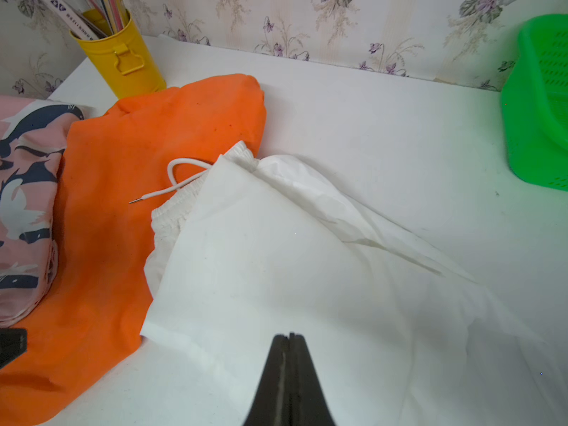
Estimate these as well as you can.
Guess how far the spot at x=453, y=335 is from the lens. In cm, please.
27.2
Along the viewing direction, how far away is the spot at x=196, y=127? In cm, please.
35.8
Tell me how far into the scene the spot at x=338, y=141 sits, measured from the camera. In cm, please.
39.3
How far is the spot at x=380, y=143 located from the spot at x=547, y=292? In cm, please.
27.3
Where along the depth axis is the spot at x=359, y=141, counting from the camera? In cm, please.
39.3
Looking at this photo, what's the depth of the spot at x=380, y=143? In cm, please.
39.0
